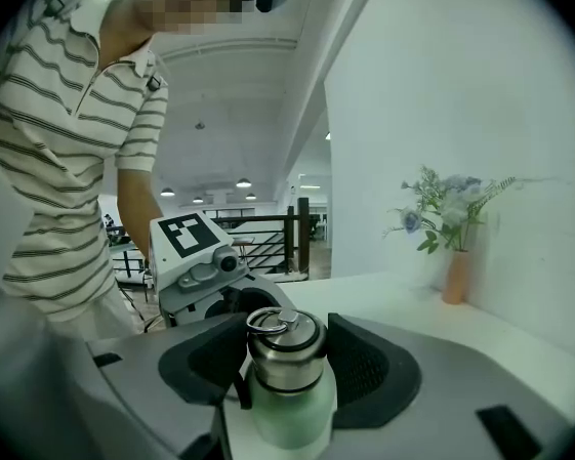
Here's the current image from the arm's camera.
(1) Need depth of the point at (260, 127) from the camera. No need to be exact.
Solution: 3.21 m
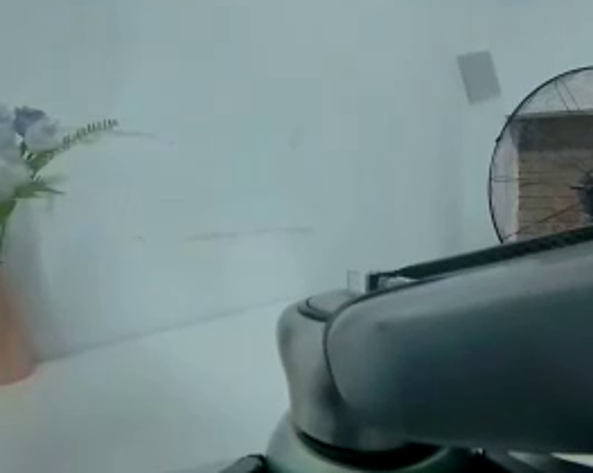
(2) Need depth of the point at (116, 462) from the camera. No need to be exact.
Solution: 0.21 m
